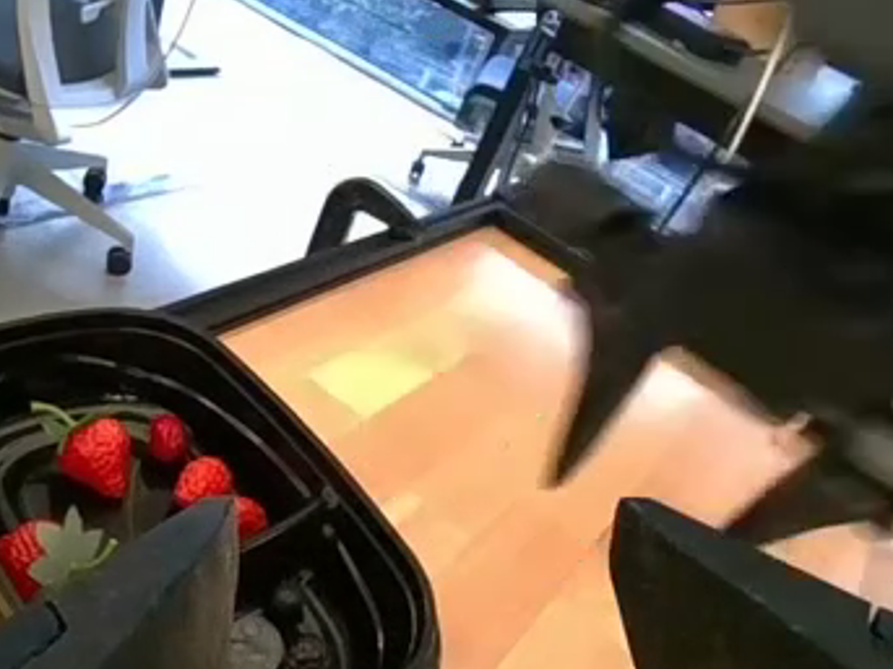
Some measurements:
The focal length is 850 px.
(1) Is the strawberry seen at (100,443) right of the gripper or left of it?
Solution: left
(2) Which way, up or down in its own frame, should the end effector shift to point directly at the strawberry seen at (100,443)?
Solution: down
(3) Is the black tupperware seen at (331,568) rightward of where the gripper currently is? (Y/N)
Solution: N
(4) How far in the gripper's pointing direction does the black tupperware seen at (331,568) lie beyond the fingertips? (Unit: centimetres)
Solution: 21.5cm
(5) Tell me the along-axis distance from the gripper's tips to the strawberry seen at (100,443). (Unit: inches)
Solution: 9.7in
